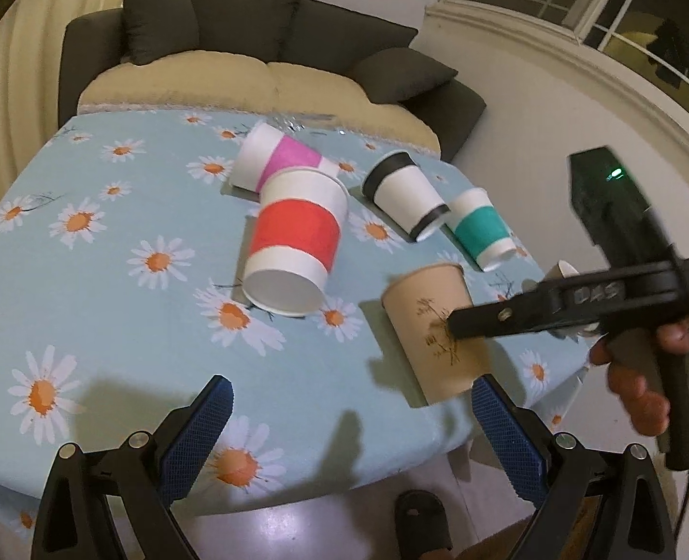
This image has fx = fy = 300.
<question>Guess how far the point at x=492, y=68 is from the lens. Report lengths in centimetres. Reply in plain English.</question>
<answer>The range from the camera to the point at x=492, y=68 is 77.5 centimetres.</answer>
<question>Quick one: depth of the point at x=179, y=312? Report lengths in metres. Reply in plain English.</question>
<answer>The depth of the point at x=179, y=312 is 0.177 metres.</answer>
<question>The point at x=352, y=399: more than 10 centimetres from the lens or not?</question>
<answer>Yes.</answer>
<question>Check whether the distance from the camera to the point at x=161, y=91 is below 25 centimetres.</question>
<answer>No.</answer>
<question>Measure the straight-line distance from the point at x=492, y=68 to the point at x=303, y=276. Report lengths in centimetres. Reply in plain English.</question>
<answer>The distance from the point at x=492, y=68 to the point at x=303, y=276 is 111.8 centimetres.</answer>
